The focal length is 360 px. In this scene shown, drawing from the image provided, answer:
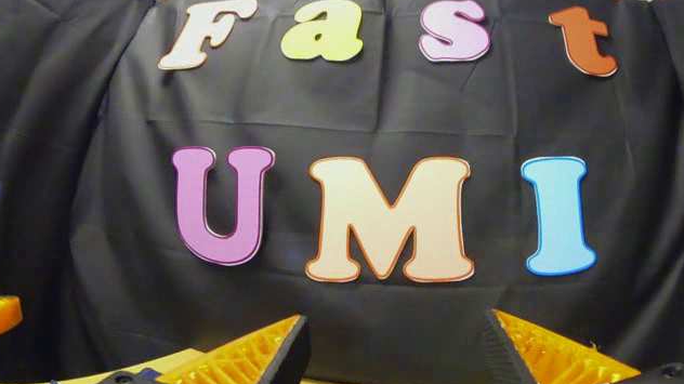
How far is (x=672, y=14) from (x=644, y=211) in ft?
2.403

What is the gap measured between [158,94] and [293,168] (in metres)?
0.508

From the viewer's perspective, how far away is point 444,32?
75.6 cm

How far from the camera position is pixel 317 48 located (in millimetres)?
801

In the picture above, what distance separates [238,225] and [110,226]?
0.458 m

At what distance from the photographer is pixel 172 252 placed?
78.0 cm

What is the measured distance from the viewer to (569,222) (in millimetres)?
600

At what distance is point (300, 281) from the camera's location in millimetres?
709

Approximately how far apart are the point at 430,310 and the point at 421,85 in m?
0.552

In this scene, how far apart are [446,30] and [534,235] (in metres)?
0.600

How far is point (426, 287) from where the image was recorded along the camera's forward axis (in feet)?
2.110

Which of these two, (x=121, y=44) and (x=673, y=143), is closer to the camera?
(x=673, y=143)

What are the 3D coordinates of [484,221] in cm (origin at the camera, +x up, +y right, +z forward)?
(-7.0, 28.0, 64.4)

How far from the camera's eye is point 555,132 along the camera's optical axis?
0.647 metres

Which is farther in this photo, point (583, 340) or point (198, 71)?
point (198, 71)

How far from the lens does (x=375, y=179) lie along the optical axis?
0.705m

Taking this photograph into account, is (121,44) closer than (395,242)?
No

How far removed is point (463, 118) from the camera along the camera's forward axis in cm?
69.6

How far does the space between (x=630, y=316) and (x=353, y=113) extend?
86.2cm

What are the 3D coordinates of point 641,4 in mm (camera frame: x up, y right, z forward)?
(699, 969, 656)

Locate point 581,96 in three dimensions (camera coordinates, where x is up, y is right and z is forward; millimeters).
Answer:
(252, 565, 650)
